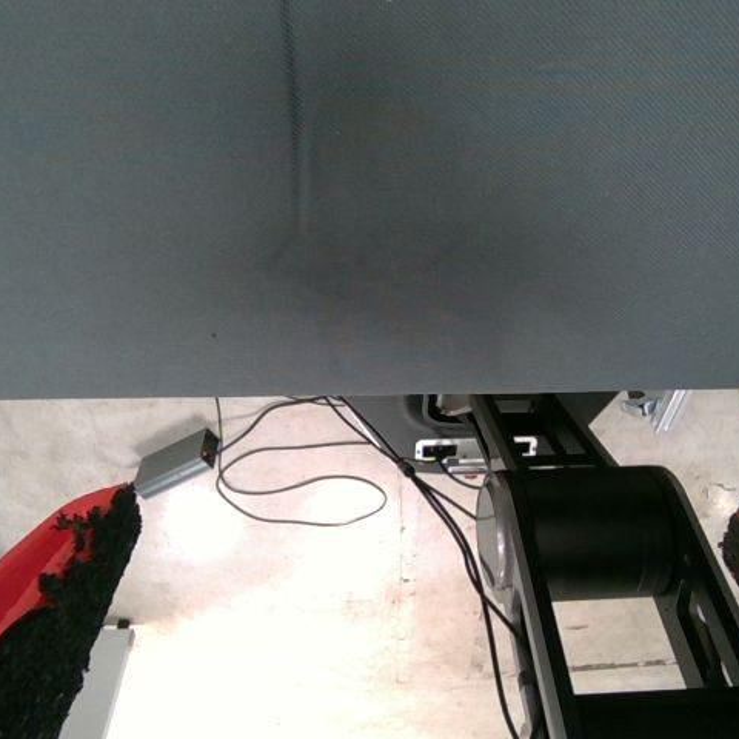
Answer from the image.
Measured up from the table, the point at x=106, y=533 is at 131mm.
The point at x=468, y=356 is 0mm above the table.
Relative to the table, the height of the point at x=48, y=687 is 151mm.
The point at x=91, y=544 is 135mm above the table.
